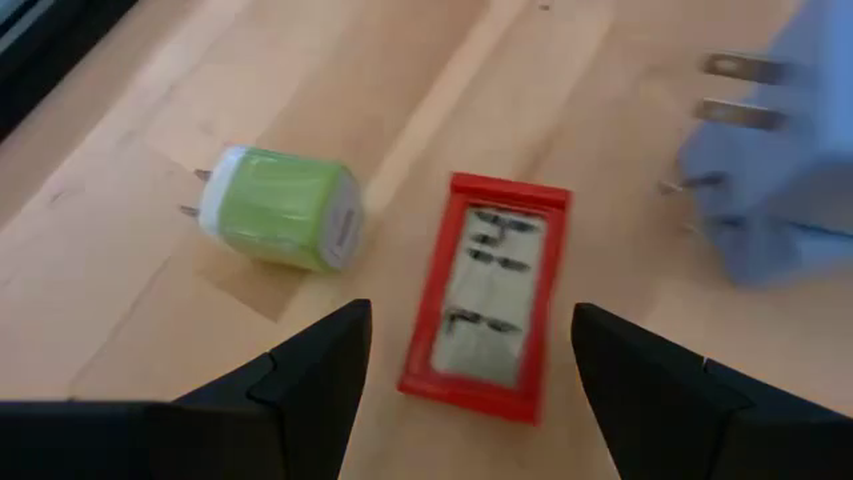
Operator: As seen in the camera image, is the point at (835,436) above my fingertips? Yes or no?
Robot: No
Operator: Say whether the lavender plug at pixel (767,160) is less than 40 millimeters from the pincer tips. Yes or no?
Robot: No
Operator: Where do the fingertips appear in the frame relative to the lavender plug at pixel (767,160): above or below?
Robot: Below
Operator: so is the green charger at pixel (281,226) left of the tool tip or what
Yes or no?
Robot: Yes
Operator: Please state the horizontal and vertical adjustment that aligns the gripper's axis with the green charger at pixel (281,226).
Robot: Left 50 millimeters; up 21 millimeters
